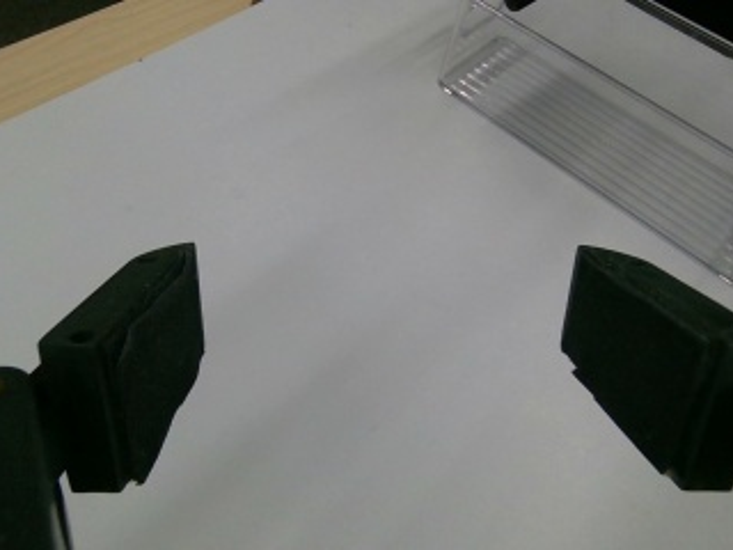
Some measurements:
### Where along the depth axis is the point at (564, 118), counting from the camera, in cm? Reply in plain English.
I'd say 37.7 cm.

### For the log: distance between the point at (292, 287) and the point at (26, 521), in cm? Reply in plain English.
Around 23.2 cm.

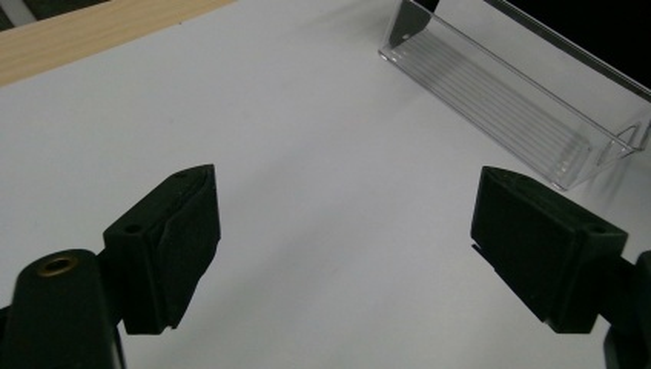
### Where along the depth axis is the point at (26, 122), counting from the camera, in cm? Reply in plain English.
I'd say 26.4 cm.

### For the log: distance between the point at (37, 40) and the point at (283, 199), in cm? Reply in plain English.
Around 30.4 cm.

